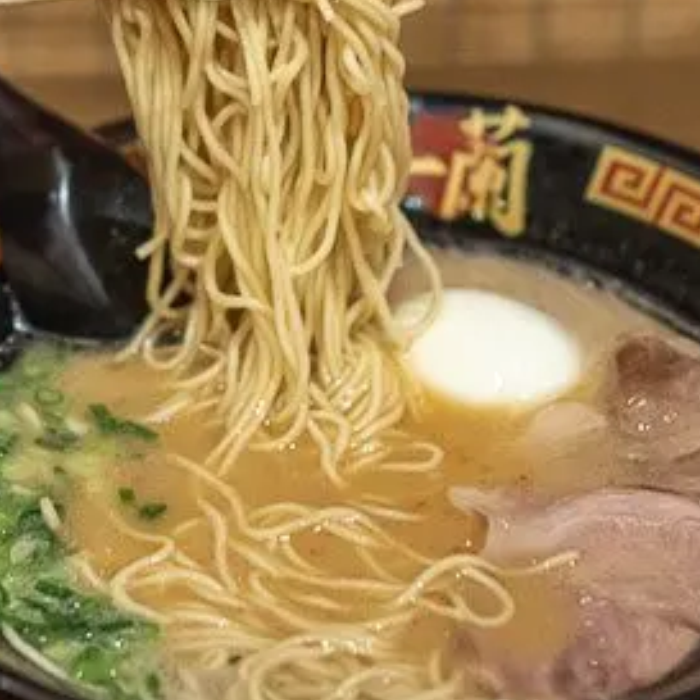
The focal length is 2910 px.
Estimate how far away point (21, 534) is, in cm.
52.7
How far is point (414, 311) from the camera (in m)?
0.592
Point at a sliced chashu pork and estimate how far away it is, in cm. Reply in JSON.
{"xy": [616, 591], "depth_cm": 51.0}
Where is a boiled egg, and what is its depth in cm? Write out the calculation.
Pixel: (491, 350)
Endpoints: (398, 321), (580, 370)
Size in pixels = sqrt((580 - 398)^2 + (370 - 321)^2) = 188 px
Physical size: about 3.8 cm
Depth = focal length * physical size / size in pixels = 2910 * 3.8 / 188 = 58.8 cm
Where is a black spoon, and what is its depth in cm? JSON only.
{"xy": [8, 147], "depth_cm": 58.4}
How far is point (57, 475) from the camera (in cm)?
54.8
